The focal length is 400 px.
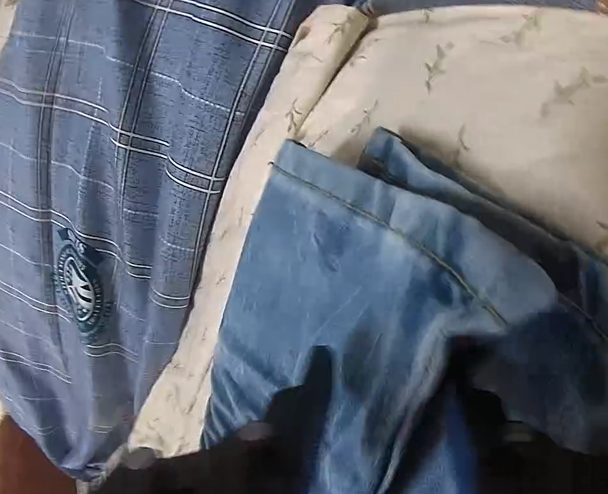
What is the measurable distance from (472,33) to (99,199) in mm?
451

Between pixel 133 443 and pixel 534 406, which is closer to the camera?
pixel 534 406

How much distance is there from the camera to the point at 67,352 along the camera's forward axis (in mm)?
571

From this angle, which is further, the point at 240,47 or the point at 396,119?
the point at 240,47

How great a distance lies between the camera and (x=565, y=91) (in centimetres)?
10.7

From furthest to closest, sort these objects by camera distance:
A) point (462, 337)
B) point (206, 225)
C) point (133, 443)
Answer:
point (133, 443) → point (206, 225) → point (462, 337)

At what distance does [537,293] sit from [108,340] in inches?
22.48

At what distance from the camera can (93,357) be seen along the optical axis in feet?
1.69

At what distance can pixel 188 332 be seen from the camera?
48.7 centimetres

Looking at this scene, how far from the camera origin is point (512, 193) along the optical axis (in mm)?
121

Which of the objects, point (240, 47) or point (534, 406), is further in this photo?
point (240, 47)

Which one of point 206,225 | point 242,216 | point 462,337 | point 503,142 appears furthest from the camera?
point 206,225

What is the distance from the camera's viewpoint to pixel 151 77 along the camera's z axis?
1.252 feet

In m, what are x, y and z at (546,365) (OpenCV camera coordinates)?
(0.064, 0.033, 0.089)

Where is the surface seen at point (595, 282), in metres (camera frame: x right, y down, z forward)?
(0.078, 0.010, 0.085)

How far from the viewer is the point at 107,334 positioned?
1.697 feet

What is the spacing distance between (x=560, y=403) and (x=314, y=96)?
23.6 centimetres

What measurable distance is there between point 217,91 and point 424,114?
24.7 cm

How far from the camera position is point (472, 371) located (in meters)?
0.10

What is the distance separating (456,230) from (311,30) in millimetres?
226

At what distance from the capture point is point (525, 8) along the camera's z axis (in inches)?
4.98

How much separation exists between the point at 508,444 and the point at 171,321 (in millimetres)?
472

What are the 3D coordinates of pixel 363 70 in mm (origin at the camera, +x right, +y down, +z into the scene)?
(33, -110, 225)
